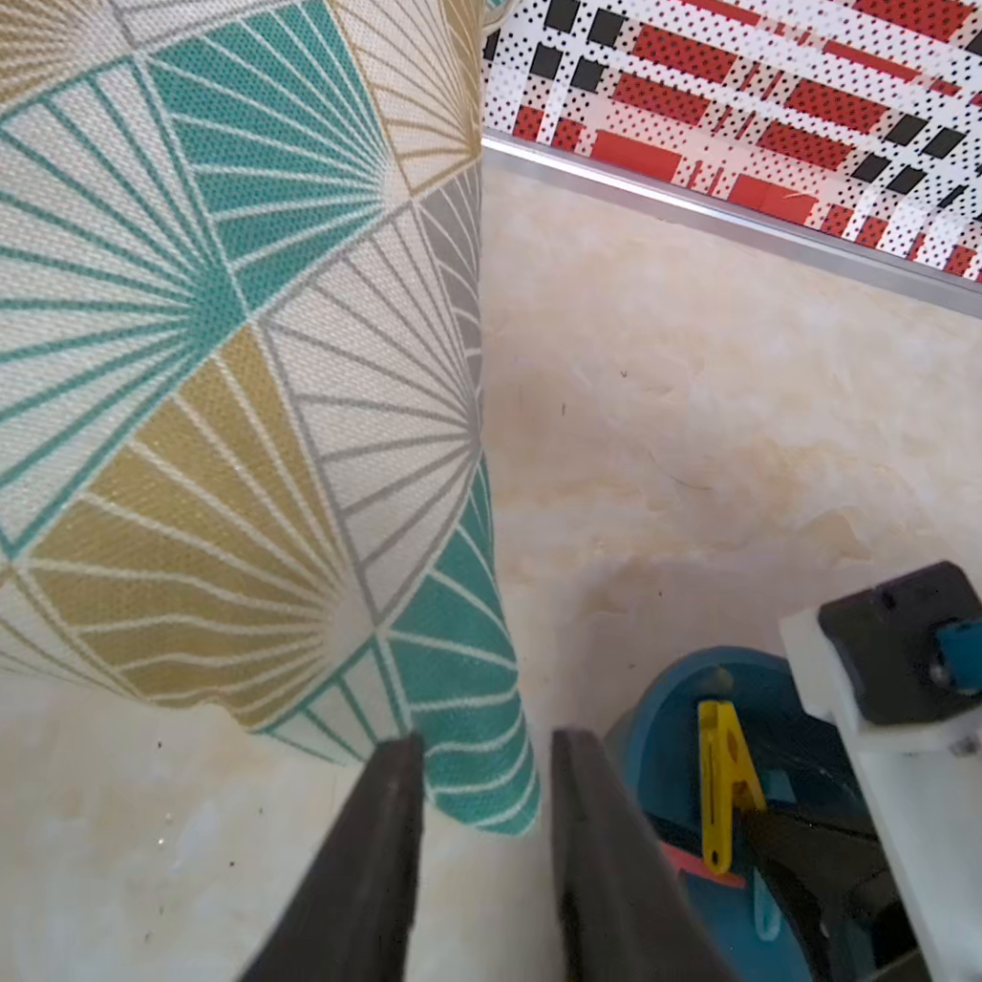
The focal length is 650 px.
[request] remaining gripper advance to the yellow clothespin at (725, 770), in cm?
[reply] 10.8 centimeters
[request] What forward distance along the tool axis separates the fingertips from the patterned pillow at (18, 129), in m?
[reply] 0.096 meters
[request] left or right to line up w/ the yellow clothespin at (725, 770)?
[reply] Right
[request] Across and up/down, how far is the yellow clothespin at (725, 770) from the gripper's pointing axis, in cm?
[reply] Right by 9.8 centimeters / down by 15.3 centimeters
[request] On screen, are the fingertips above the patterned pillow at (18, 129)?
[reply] No
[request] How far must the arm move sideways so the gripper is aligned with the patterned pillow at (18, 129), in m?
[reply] Left by 0.107 meters
